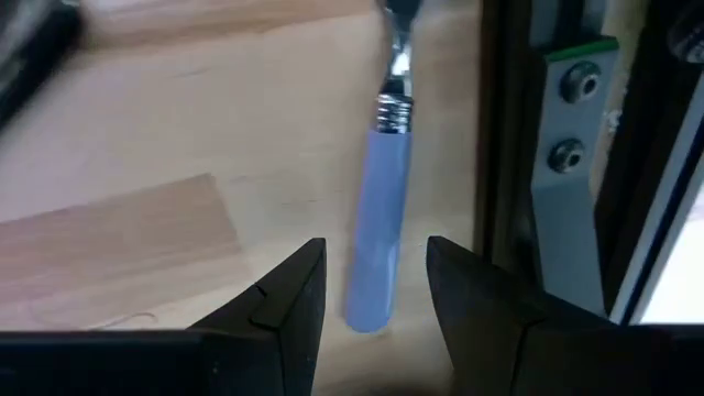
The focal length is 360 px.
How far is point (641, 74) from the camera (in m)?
0.113
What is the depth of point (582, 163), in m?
0.094
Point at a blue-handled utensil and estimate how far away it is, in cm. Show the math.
Position in the image: (387, 161)
Edge pixels: (364, 162), (407, 168)
Size in pixels = sqrt((407 - 364)^2 + (168 - 162)^2) = 43 px
True size ≈ 1.3 cm
Depth = focal length * true size / size in pixels = 360 * 1.3 / 43 = 10.9 cm
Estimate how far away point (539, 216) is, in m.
0.099
